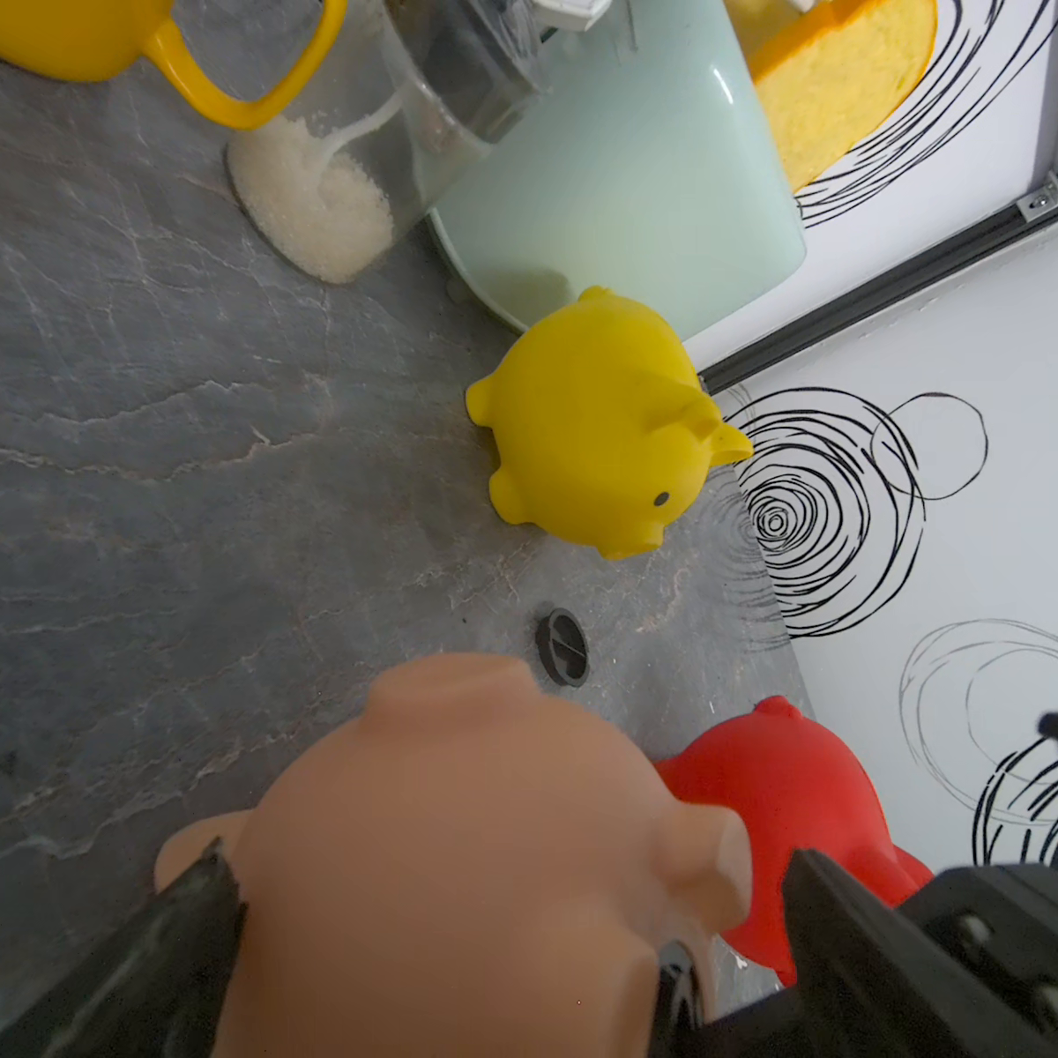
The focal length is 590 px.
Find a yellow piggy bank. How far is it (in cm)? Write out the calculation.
Position in the image: (610, 428)
Opposite edges: (508, 521), (683, 349)
Apparent size = √((683 − 508)² + (521 − 349)²) = 245 px
Actual size ≈ 11.0 cm
Distance = focal length × actual size / apparent size = 590 × 11.0 / 245 = 26.5 cm
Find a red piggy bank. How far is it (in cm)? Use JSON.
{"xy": [769, 765], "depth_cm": 29.1}
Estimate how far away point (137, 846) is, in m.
0.134
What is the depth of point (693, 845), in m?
0.108
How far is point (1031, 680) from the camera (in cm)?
63.0
